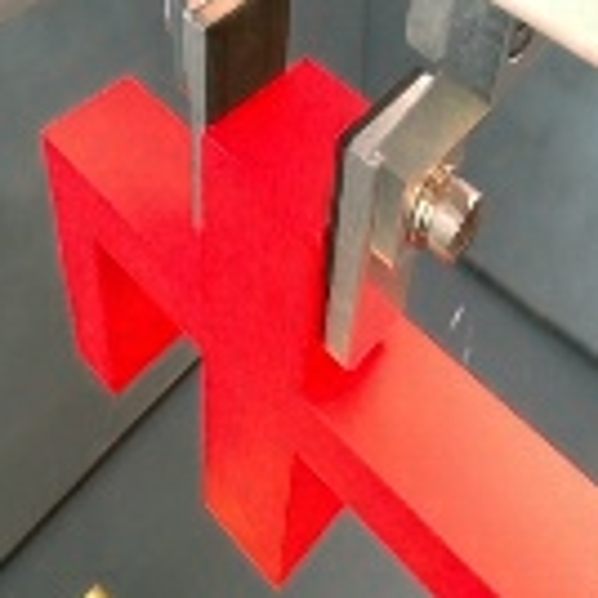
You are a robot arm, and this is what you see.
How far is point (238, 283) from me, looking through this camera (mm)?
That's 153 millimeters.
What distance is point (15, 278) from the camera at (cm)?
That's 42.9 centimeters.
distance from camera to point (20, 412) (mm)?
Roughly 424 millimeters.
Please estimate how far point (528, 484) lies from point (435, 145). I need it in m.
approx 0.063 meters
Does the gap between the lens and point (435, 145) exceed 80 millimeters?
Yes
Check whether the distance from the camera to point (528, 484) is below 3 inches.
No
